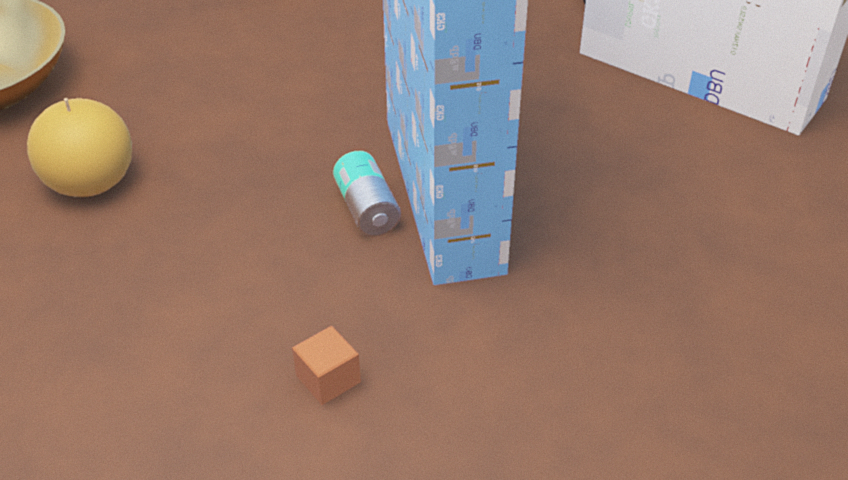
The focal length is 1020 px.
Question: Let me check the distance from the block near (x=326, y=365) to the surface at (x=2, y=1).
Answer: Approx. 51.5 centimeters

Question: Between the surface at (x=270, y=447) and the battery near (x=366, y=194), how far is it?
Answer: Approx. 20.3 centimeters

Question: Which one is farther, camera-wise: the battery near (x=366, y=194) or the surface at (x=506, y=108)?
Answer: The battery near (x=366, y=194)

